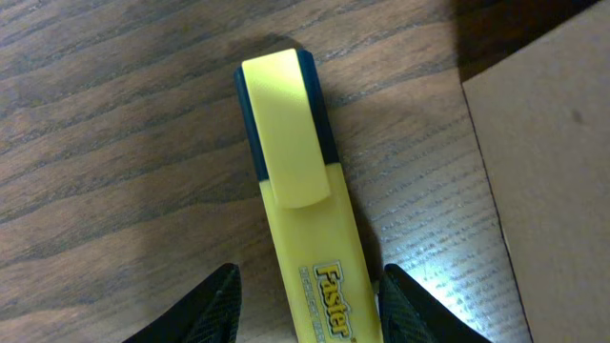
Please report the distance between the lens and the spot at column 461, row 219.
[A] 9.8 cm
[B] 21.4 cm

A

The spot at column 131, row 106 or the spot at column 563, row 130, which one's closer?
[A] the spot at column 563, row 130
[B] the spot at column 131, row 106

A

If I drew a straight line from the spot at column 131, row 106 to the spot at column 391, row 241, how long would it be?
[A] 9.6 cm
[B] 16.7 cm
[C] 5.5 cm

A

what depth is the spot at column 391, row 241 at
[A] 97.1 cm
[B] 9.9 cm
[C] 21.3 cm
[D] 45.4 cm

B

Find the real distance, not the image one, between the spot at column 154, row 171 and the spot at column 563, row 130.
[A] 11.0 cm
[B] 5.6 cm
[C] 21.7 cm
[D] 42.6 cm

A

What's the depth to the spot at column 311, row 142?
[A] 29.3 cm
[B] 8.3 cm
[C] 15.6 cm
[D] 4.4 cm

B

I want to know how far the spot at column 461, row 219 is from the spot at column 458, row 231.

0.4 cm

